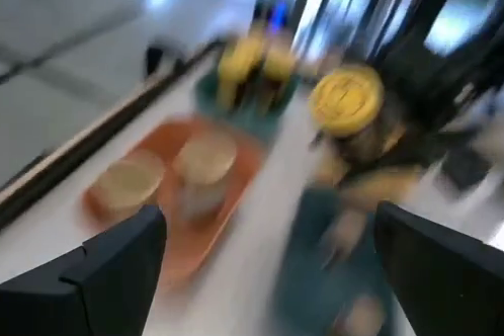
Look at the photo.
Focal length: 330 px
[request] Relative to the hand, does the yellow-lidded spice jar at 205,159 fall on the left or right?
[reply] From what I can see, left.
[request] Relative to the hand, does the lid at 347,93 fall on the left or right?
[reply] From what I can see, right.
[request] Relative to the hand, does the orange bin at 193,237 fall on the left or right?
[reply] From what I can see, left.
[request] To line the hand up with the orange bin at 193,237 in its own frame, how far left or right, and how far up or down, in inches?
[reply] It's 2.6 in left and 6.6 in down.
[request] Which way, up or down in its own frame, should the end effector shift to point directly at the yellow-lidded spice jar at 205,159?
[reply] You'd move down.
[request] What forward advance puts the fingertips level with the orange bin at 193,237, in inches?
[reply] That'd be 9.8 in.
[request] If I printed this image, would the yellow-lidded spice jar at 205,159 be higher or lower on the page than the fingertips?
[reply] In the image, the yellow-lidded spice jar at 205,159 appears higher than the fingertips.
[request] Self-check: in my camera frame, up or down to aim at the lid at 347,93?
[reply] Move the hand up.
